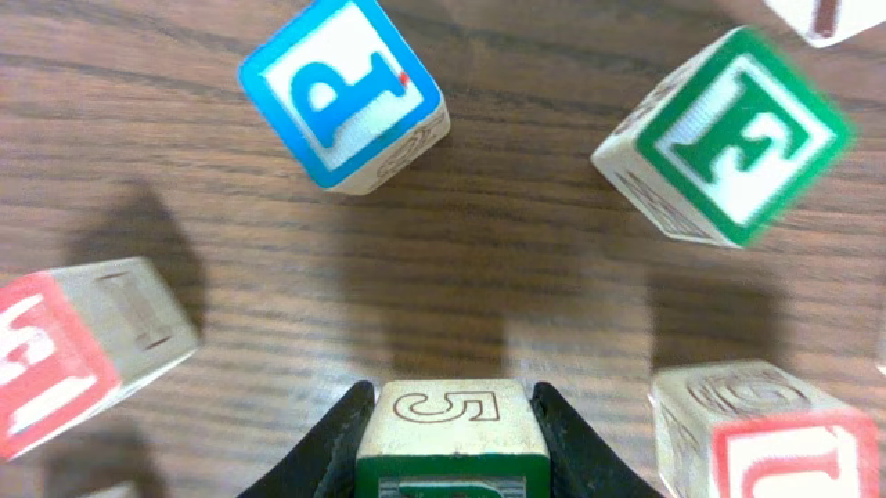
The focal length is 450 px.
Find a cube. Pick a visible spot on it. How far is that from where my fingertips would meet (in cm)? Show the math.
Where the fingertips would meet: pixel (441, 408), depth ≈ 9.5 cm
Cube: pixel (342, 90), depth ≈ 8.4 cm
Forward = object depth - fingertip depth = 8.4 - 9.5 = -1.1 cm
Right of the fingertips ≈ -1.8 cm
Down from the fingertips ≈ -6.3 cm
Straight-line distance = √(forward² + right² + down²) = √((-1.1)² + (-1.8)² + (-6.3)²) = 6.6 cm
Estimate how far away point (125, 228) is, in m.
0.120
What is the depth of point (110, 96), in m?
0.118
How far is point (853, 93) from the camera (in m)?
0.109
